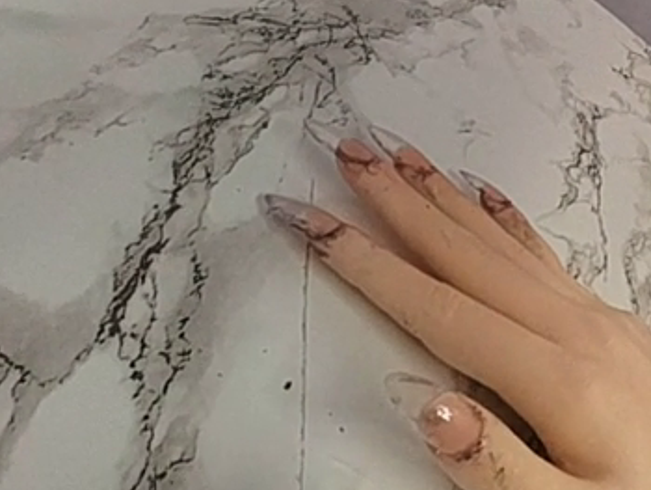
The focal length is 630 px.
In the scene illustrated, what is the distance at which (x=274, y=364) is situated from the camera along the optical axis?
0.510ft

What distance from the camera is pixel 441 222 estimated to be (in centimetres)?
17.7

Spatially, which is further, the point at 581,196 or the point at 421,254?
the point at 581,196

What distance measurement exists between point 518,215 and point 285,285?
0.09m

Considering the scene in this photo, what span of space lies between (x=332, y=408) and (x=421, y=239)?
0.178ft

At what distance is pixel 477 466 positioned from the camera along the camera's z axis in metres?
0.13

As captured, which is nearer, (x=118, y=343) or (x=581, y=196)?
(x=118, y=343)

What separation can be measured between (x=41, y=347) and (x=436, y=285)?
10.1 cm

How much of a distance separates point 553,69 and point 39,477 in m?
0.30

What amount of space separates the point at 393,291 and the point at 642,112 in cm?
25.1

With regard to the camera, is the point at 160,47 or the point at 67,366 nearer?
the point at 67,366

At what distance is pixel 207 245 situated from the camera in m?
0.17

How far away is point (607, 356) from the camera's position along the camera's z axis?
15.6 cm

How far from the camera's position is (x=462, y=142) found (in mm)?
238

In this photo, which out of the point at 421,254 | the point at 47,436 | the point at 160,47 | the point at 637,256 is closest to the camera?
the point at 47,436

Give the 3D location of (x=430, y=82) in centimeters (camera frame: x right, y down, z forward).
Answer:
(4.2, -6.7, 25.2)

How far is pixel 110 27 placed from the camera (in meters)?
0.20

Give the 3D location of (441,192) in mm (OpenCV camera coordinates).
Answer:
(36, -16, 191)

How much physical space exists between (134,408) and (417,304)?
0.08 metres

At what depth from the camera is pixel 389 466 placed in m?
0.15

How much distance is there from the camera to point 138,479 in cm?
12.7

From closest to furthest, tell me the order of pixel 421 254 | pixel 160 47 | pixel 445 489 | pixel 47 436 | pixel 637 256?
pixel 47 436, pixel 445 489, pixel 421 254, pixel 160 47, pixel 637 256

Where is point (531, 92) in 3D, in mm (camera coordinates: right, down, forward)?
(97, -74, 284)
